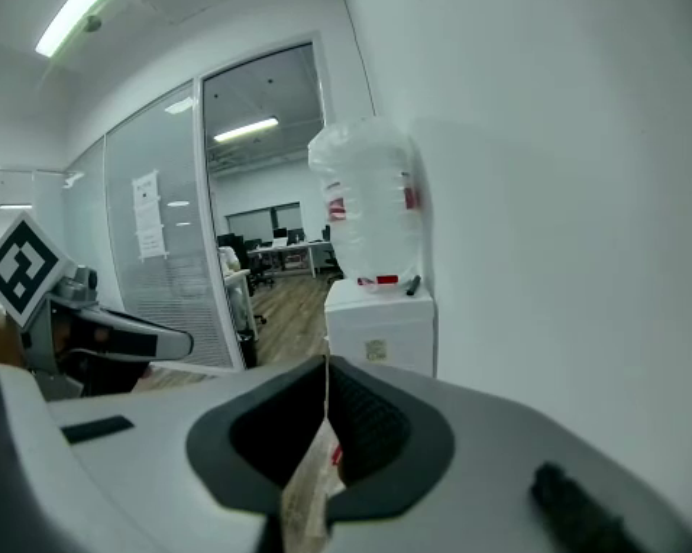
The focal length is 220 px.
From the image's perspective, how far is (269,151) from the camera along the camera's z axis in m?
3.830

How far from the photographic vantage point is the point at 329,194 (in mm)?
559

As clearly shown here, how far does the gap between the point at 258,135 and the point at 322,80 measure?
10.217 feet

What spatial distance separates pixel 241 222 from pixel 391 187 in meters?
4.457

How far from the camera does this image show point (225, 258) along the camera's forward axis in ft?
6.375

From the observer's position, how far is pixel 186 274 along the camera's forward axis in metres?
1.379

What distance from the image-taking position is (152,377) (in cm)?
145.3

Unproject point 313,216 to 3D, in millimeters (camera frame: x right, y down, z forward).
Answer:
(-637, -1183, 4153)

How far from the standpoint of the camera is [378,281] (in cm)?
55.7

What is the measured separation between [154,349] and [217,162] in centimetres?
525.3

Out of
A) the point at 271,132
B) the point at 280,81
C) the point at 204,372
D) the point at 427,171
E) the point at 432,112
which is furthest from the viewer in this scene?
the point at 271,132

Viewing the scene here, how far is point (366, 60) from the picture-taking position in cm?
76.4

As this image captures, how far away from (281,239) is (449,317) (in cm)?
415.8

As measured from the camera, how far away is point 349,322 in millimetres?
555

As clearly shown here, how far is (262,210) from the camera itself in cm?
413.8

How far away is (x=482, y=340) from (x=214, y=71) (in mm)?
2069

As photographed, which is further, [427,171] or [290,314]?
[290,314]

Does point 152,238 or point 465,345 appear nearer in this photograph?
point 465,345

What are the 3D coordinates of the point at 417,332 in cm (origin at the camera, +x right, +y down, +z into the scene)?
(18.3, 14.3, 54.8)

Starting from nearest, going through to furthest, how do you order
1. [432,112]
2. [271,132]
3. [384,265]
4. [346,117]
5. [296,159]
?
[432,112], [384,265], [346,117], [271,132], [296,159]

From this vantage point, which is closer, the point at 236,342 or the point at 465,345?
the point at 465,345

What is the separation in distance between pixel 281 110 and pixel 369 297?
3.631m

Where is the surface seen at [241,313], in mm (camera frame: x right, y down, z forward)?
(-1021, 381, 2005)
